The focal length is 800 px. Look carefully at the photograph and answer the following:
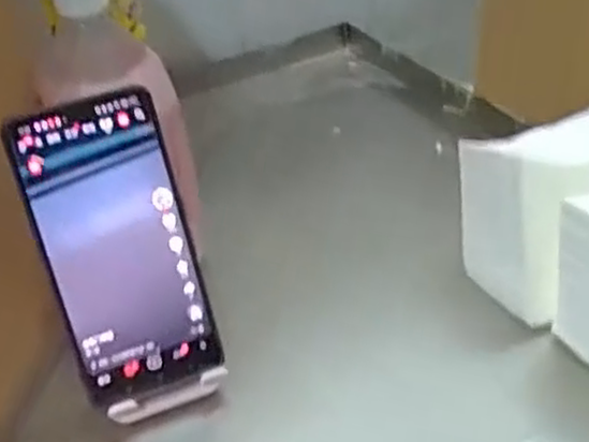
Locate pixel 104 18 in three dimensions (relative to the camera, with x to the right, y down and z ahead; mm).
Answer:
(-113, -120, 475)

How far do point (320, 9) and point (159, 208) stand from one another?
443 millimetres

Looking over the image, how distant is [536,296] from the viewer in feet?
1.501

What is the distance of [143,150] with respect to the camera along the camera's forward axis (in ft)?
1.348

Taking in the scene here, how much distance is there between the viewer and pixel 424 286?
510mm

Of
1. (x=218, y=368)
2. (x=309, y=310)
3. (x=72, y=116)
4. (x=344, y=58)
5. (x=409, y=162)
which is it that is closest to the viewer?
(x=72, y=116)

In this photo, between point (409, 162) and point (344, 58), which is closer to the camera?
point (409, 162)

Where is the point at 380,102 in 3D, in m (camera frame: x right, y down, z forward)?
(0.078, -0.108, 0.734)

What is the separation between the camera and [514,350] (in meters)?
0.461

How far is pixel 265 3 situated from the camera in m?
0.779

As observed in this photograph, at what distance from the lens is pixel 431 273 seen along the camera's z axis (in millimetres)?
523

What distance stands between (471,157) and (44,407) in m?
0.297

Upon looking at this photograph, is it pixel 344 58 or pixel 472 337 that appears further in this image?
pixel 344 58

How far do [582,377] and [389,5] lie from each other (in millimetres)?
489

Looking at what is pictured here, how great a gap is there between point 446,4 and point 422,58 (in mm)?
60

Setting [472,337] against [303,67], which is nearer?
[472,337]

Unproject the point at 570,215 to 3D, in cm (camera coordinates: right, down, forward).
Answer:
(14.0, -0.3, 41.1)

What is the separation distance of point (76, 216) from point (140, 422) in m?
0.128

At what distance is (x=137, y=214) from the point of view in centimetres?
41.4

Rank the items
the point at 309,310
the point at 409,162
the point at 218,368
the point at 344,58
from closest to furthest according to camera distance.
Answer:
the point at 218,368 → the point at 309,310 → the point at 409,162 → the point at 344,58

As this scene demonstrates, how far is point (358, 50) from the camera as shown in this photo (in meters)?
0.813

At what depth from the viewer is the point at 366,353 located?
467 mm

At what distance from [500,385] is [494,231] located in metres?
0.090
